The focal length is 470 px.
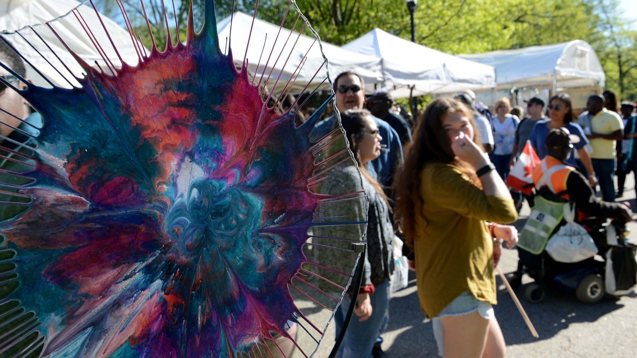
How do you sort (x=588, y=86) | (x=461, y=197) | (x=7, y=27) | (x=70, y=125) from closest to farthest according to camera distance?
1. (x=70, y=125)
2. (x=461, y=197)
3. (x=7, y=27)
4. (x=588, y=86)

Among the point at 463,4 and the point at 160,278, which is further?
the point at 463,4

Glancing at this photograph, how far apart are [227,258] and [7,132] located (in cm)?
40

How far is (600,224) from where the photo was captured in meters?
4.37

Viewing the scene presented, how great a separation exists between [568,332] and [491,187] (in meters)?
2.42

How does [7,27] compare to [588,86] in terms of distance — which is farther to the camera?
[588,86]

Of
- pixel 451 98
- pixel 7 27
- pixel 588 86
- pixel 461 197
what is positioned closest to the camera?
pixel 461 197

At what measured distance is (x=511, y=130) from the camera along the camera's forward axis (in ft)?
26.3

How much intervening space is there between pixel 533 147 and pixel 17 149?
6779 millimetres

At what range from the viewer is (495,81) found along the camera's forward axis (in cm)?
1025

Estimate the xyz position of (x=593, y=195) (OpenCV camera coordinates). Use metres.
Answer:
(2.40, 0.15, 4.18)

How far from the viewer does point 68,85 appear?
0.68m

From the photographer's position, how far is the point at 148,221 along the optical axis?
72 cm

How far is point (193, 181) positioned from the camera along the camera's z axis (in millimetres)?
753

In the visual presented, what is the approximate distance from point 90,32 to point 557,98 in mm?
6105

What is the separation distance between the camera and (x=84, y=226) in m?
0.67

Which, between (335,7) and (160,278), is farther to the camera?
(335,7)

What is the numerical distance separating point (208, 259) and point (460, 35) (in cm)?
1798

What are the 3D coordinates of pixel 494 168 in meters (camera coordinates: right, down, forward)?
(0.86, -0.05, 2.32)

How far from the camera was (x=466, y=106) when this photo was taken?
2618mm

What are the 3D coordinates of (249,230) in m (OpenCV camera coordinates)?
(-0.12, 0.09, 0.82)

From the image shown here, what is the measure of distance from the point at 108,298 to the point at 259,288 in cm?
25

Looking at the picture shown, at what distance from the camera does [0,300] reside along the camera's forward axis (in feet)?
2.17
